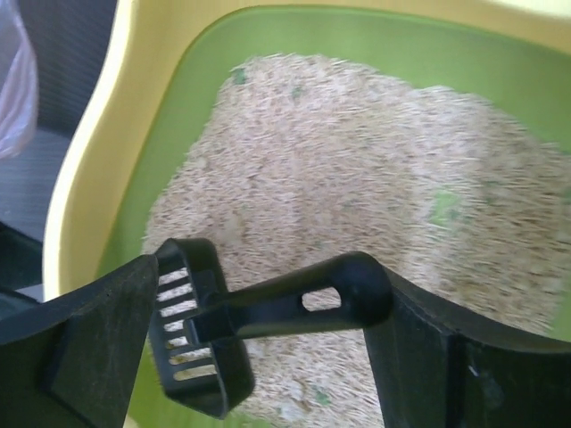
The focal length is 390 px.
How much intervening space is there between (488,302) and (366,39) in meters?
0.172

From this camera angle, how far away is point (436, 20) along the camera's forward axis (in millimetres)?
201

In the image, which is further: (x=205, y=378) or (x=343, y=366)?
(x=343, y=366)

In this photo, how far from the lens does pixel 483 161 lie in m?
0.236

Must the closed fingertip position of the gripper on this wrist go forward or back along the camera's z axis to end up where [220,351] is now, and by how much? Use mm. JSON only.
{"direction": "forward", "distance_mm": 26}

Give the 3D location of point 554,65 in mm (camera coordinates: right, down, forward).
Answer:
(127, -70, 190)

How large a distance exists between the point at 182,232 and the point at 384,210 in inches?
5.55

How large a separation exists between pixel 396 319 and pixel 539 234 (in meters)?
0.165

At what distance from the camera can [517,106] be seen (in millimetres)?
222

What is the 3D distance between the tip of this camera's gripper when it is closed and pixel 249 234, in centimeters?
12.1

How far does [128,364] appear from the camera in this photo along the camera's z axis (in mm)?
116

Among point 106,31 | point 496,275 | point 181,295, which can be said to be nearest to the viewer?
point 181,295

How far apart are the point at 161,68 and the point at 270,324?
0.534ft

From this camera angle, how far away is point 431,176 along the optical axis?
0.243m

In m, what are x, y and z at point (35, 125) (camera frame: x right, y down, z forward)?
(-0.165, -0.058, 0.243)

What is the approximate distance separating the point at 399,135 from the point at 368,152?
21 millimetres

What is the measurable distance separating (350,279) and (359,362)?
0.499 ft

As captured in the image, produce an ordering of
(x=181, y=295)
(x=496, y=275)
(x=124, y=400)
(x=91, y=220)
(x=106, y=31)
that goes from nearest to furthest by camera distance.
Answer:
1. (x=124, y=400)
2. (x=181, y=295)
3. (x=91, y=220)
4. (x=496, y=275)
5. (x=106, y=31)

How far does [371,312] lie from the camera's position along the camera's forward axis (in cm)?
11.5

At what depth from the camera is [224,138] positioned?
10.93 inches

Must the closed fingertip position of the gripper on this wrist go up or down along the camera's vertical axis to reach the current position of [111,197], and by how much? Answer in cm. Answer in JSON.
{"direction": "up", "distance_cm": 3.0}

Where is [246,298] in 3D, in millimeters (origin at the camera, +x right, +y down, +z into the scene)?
(-15, 33, 150)

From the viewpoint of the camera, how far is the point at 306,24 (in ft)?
0.782

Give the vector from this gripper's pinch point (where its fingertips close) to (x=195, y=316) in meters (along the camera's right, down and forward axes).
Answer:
(-0.027, 0.025, 0.017)

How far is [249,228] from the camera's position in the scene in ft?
0.881

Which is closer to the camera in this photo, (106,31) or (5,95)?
(5,95)

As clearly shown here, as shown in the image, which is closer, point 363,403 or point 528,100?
point 528,100
